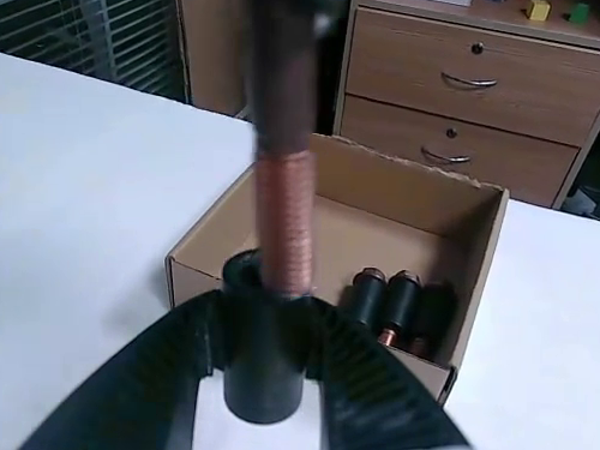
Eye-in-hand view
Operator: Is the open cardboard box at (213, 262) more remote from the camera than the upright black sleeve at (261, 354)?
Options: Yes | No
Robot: Yes
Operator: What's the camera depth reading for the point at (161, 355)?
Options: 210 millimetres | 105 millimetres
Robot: 105 millimetres
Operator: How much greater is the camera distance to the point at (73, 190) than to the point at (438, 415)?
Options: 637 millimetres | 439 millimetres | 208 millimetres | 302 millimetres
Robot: 302 millimetres
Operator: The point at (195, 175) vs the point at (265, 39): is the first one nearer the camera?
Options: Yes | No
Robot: No
